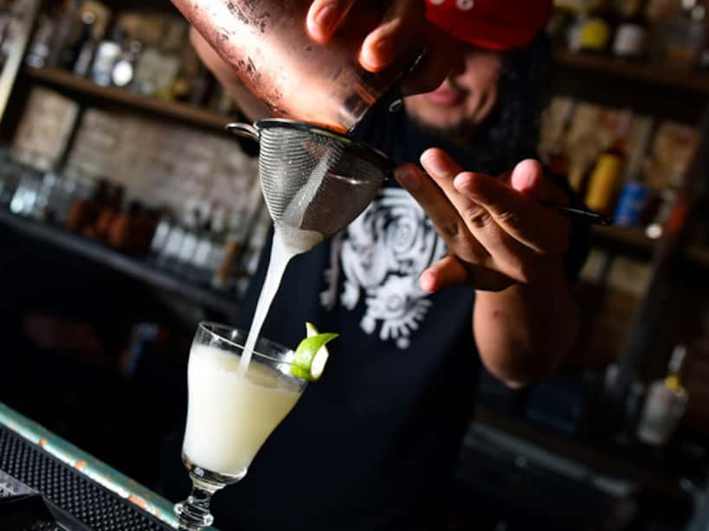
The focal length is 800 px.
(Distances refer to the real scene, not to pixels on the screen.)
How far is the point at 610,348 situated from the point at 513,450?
808mm

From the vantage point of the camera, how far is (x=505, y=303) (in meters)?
1.28

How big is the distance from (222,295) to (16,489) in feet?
6.45

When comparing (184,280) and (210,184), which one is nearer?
(184,280)

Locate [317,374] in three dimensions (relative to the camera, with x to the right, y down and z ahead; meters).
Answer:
(-0.04, 0.13, 0.92)

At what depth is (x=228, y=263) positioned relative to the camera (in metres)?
3.12

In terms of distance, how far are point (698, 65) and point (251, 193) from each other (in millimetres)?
1933

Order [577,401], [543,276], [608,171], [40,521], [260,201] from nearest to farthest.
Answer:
[40,521] → [543,276] → [577,401] → [608,171] → [260,201]

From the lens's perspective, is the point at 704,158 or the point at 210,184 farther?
the point at 210,184

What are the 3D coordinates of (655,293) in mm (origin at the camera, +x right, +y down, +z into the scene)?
(968, 89, 2640)

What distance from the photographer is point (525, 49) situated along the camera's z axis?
1570 millimetres

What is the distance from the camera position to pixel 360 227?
155 centimetres

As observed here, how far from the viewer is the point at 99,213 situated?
11.3 feet

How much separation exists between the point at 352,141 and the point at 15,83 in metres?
3.47

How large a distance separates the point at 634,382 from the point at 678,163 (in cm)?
94

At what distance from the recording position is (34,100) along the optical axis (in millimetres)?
4224

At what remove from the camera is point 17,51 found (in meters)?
3.75

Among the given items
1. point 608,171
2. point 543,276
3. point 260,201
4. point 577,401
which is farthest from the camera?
point 260,201

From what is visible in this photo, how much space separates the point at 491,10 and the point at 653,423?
1653mm

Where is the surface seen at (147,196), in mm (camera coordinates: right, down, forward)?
(-1067, -355, 4046)

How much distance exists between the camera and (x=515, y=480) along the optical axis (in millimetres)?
2432

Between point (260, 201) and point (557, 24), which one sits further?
point (260, 201)

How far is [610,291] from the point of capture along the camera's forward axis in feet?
10.2
